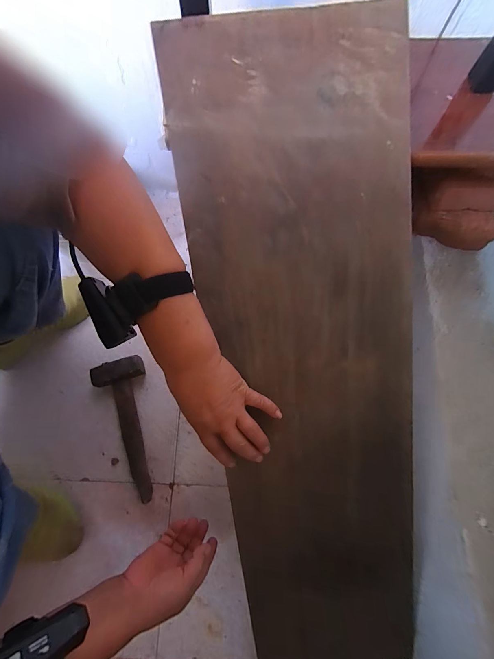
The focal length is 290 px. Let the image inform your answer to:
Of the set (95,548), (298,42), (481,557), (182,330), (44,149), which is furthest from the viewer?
(95,548)

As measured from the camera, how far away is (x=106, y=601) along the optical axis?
0.298 m

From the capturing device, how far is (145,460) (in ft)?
1.680

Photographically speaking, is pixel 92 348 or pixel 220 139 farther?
pixel 92 348

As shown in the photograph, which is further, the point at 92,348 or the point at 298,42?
the point at 92,348

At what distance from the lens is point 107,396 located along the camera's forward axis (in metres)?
0.542

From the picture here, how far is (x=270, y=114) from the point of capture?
12.06 inches

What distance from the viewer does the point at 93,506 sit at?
496 millimetres

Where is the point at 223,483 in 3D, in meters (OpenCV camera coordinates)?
(-0.044, 0.279, 0.511)

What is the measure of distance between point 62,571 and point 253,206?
0.615 m

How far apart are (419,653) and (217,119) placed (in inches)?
30.06

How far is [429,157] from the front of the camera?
0.342m

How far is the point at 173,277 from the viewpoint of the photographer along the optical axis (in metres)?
0.265

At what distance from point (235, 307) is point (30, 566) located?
1.736 ft

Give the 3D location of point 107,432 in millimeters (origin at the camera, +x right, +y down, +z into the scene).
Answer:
(-262, 194, 528)

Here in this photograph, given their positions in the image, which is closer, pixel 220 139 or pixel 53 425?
pixel 220 139

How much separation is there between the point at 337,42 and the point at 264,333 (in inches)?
12.14

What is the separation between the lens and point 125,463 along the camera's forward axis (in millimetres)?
513

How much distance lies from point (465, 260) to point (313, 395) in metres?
0.360

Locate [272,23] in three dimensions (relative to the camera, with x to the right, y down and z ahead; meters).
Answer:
(0.024, -0.301, 0.294)

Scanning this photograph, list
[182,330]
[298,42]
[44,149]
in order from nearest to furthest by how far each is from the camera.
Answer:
[44,149], [182,330], [298,42]

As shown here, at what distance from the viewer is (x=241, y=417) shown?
317mm

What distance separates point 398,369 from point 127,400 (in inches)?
18.00
